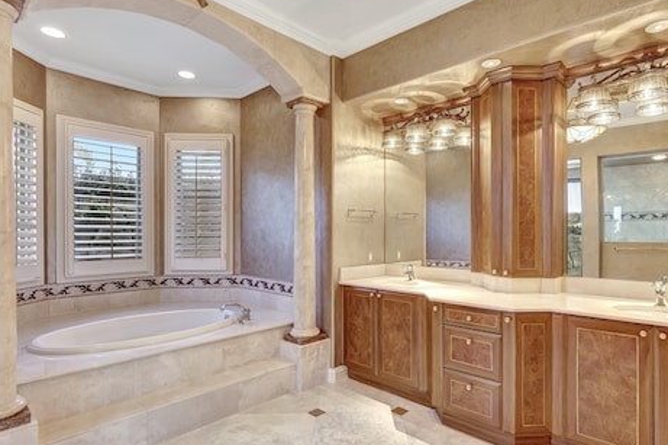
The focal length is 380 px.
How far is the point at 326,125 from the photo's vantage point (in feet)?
11.4

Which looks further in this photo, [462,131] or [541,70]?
[462,131]

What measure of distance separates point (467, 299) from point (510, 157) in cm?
108

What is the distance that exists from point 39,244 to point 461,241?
12.8ft

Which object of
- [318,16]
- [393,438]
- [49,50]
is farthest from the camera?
[49,50]

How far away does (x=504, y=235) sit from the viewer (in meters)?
2.69

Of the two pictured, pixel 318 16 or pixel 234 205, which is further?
pixel 234 205

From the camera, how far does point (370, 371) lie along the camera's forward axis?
3.20m

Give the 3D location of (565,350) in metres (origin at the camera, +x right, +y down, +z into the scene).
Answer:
(1.38, 0.76, 2.09)

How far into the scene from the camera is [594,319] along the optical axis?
6.48 feet

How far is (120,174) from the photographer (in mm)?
4356

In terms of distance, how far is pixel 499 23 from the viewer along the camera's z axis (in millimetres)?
2446

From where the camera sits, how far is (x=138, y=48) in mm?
3666

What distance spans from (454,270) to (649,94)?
1.86m

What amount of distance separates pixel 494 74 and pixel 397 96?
85 centimetres

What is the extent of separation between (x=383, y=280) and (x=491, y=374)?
4.47 feet

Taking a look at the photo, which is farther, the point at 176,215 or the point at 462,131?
the point at 176,215

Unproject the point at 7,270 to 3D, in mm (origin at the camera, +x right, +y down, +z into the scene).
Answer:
(-1620, 248, 2032)

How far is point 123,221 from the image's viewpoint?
4.35 metres

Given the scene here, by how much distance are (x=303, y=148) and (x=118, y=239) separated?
7.92 feet

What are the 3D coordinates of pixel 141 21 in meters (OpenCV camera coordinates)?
(-1.50, -1.58, 3.22)

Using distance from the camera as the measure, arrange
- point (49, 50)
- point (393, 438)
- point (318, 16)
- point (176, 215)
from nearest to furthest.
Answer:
point (393, 438), point (318, 16), point (49, 50), point (176, 215)

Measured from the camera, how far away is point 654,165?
2.37 m
